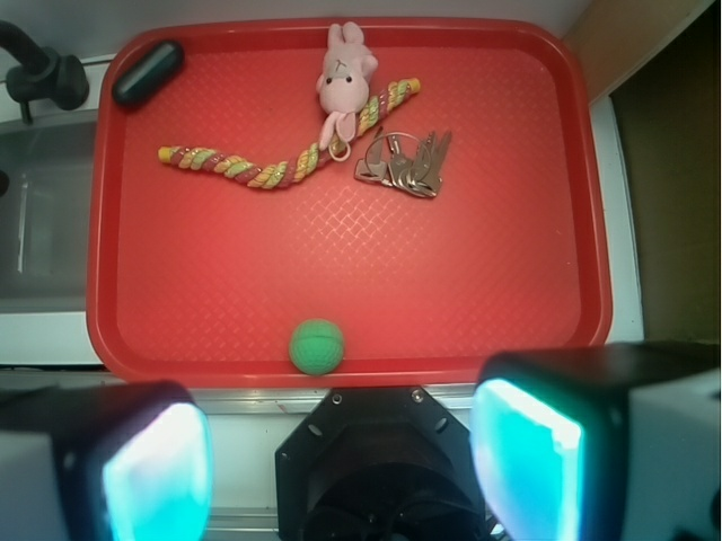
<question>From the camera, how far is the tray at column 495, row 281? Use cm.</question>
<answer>roughly 29.2 cm</answer>
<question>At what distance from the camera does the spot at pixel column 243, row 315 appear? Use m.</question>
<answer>roughly 0.290 m</answer>
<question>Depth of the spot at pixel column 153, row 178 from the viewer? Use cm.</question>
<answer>roughly 30.1 cm</answer>
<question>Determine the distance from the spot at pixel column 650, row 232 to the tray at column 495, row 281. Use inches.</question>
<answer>roughly 5.4 in</answer>
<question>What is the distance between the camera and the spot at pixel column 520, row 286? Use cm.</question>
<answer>roughly 29.1 cm</answer>
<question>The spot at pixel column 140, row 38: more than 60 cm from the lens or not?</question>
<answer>no</answer>
